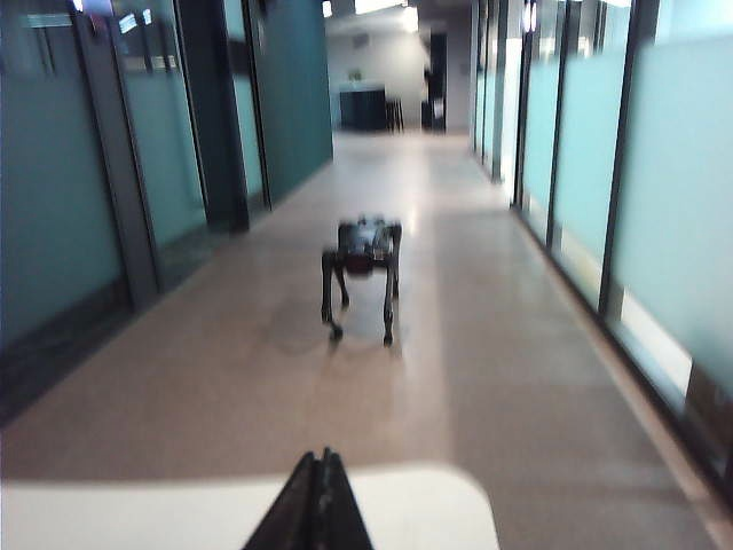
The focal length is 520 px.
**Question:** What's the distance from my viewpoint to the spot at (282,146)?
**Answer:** 4.94 m

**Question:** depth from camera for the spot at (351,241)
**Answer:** 2.26 m

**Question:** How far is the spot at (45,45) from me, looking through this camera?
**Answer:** 2.00 m

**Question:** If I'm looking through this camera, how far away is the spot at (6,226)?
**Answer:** 1.85 m

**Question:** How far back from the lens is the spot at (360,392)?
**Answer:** 1.93 m

